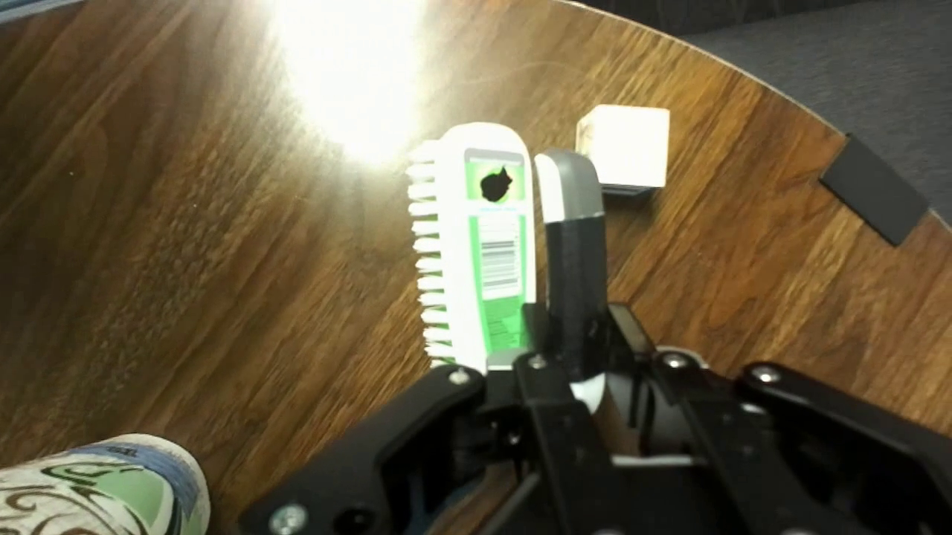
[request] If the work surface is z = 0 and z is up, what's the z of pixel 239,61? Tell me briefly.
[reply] Relative to the work surface, the height of pixel 239,61 is 0.000 meters.
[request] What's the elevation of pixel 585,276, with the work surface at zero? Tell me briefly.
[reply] Pixel 585,276 is 0.086 meters above the work surface.
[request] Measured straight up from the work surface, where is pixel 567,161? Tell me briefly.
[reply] Measured up from the work surface, pixel 567,161 is at 0.086 meters.
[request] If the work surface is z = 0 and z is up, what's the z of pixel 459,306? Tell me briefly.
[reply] Pixel 459,306 is 0.061 meters above the work surface.
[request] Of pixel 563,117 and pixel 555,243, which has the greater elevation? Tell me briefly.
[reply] The one that's higher is pixel 555,243.
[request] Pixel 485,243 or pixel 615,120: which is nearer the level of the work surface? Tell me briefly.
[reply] Of pixel 485,243 and pixel 615,120, pixel 615,120 is lower.
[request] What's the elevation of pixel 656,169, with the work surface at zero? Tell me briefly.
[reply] Measured up from the work surface, pixel 656,169 is at 0.030 meters.
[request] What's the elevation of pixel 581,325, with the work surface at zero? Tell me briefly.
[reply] Pixel 581,325 is 0.085 meters above the work surface.
